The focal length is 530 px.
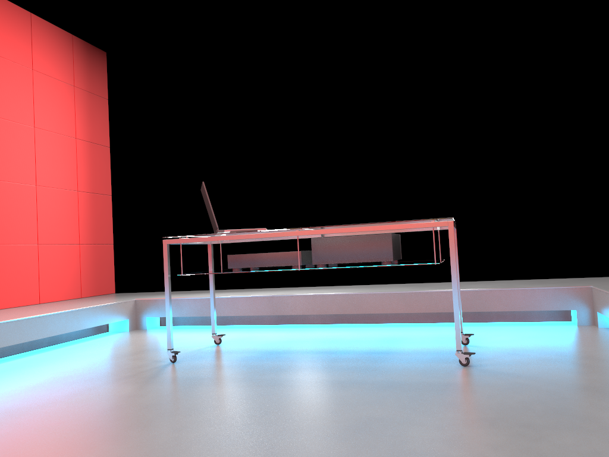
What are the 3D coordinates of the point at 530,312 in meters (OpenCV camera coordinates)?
(1.57, 0.58, 3.66)

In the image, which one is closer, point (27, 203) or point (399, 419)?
point (399, 419)

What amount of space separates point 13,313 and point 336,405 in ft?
8.88

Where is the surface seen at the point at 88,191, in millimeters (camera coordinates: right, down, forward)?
(-2083, -353, 5095)

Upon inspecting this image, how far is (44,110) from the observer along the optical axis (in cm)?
461

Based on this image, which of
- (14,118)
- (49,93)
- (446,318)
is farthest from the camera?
(49,93)

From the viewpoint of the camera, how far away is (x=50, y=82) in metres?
4.71

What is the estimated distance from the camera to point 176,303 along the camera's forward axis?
14.0 ft

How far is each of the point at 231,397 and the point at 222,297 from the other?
6.75ft

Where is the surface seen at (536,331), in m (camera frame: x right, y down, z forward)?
(1.43, 0.64, 3.25)

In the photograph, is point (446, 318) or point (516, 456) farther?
point (446, 318)

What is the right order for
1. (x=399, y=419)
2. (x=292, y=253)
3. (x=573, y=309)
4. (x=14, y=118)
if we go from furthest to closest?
(x=14, y=118) → (x=573, y=309) → (x=292, y=253) → (x=399, y=419)

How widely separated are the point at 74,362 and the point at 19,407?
3.07 feet

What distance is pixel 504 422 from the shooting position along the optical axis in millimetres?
1648

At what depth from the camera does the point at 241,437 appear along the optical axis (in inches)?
64.6

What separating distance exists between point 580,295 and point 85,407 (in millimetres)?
2960

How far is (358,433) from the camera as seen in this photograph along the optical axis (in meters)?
1.62

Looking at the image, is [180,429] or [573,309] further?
[573,309]

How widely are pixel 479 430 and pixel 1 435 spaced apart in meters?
1.57

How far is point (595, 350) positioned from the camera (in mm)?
2618

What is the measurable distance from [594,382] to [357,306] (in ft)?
6.31

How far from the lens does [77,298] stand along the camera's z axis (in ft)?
15.9

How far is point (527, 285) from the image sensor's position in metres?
3.66
